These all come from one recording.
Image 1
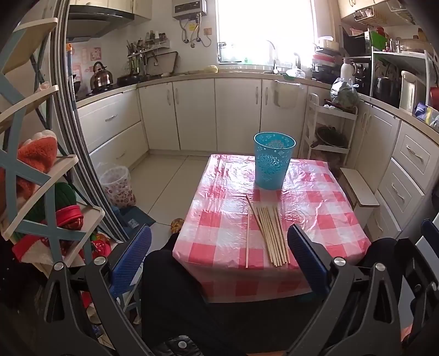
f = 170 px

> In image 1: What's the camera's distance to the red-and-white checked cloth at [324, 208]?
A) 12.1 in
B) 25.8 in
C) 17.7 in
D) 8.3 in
C
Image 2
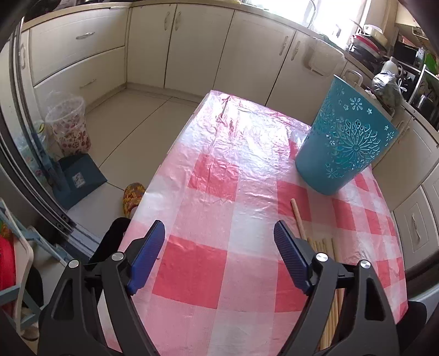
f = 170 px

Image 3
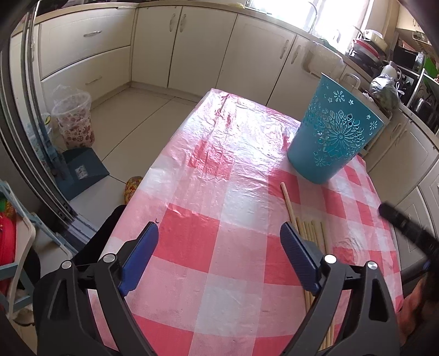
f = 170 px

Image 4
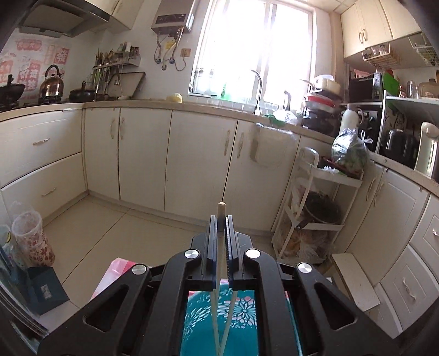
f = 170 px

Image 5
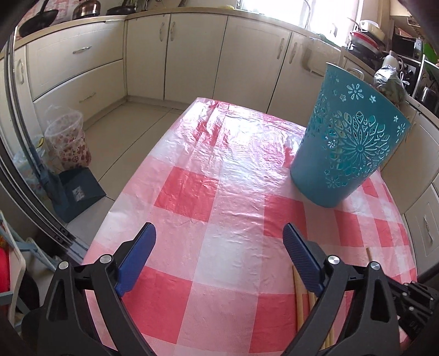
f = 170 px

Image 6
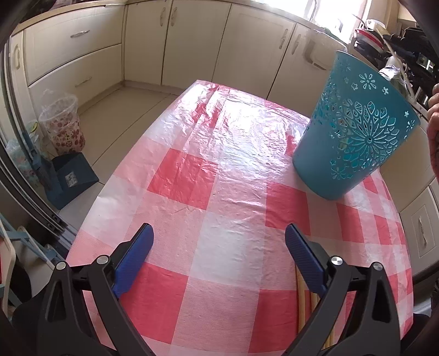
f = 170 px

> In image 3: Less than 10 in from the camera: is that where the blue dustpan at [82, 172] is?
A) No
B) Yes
A
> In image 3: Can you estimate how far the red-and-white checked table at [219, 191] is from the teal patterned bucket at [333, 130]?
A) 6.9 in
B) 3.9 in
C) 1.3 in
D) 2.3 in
A
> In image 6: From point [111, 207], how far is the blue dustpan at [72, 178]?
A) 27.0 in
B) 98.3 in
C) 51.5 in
A
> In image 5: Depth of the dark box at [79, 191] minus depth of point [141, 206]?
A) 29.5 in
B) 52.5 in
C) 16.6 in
C
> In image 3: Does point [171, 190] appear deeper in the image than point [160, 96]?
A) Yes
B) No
B
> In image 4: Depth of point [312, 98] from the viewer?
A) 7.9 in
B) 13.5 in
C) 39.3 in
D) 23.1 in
C
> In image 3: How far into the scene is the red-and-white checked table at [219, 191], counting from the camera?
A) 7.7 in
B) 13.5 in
A
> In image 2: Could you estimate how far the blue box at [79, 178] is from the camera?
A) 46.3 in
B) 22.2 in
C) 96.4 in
B
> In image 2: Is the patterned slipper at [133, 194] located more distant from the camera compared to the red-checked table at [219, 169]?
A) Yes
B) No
A
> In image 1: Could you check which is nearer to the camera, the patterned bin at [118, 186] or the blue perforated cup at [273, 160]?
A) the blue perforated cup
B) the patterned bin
A
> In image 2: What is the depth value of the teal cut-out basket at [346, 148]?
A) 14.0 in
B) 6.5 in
B
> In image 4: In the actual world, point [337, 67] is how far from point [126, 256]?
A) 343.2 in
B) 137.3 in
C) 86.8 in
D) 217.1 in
C
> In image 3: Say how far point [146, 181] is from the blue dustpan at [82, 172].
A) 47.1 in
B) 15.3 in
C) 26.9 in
C
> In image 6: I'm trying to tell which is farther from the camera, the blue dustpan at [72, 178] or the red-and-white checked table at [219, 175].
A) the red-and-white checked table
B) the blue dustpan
B
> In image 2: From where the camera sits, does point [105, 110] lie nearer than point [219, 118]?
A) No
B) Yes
A
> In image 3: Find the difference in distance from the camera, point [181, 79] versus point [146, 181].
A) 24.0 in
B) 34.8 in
B
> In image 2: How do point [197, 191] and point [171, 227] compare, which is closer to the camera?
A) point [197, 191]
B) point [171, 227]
B
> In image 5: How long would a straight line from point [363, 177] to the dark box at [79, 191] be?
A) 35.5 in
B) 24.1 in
A
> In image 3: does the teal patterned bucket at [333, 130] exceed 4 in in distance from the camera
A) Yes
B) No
A
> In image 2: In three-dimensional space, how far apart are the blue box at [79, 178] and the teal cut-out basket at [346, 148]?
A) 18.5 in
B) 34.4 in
B
